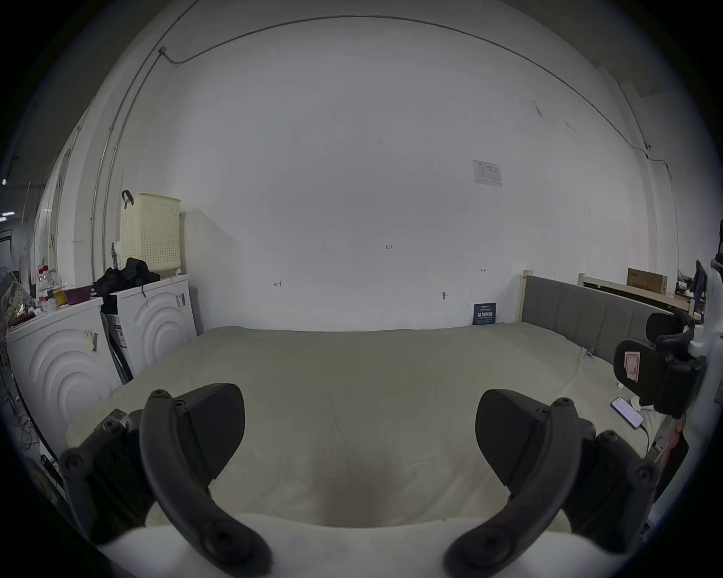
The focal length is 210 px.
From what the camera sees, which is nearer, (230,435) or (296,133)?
(230,435)

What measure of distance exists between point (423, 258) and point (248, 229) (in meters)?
1.04

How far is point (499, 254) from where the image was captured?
120.5 cm

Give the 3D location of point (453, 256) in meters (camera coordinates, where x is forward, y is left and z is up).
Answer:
(1.200, -0.549, 0.199)

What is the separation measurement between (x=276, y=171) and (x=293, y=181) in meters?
0.13

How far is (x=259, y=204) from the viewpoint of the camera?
3.627 ft

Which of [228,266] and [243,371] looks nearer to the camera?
[243,371]

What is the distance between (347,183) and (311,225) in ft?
1.03

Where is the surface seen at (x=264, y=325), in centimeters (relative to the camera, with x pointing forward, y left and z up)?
(123.5, 60.7, -22.3)

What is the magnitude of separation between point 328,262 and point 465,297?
866 mm

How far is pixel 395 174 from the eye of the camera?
1104 millimetres

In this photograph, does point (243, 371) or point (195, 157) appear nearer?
point (243, 371)

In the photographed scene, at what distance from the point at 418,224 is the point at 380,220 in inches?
8.69

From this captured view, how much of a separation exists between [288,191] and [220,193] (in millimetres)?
484

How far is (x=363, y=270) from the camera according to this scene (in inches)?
47.09

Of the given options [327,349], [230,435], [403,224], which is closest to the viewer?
[230,435]

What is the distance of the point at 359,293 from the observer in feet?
3.99

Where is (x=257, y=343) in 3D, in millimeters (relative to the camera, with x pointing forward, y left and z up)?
(982, 532, -272)

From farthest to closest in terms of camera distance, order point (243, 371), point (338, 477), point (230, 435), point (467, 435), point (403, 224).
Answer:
point (403, 224) > point (243, 371) > point (467, 435) > point (338, 477) > point (230, 435)

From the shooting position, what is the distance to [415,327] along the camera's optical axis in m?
1.27

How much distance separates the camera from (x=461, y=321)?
127.2 centimetres

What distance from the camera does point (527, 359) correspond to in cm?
70.6

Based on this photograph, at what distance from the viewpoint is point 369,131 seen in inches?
41.18
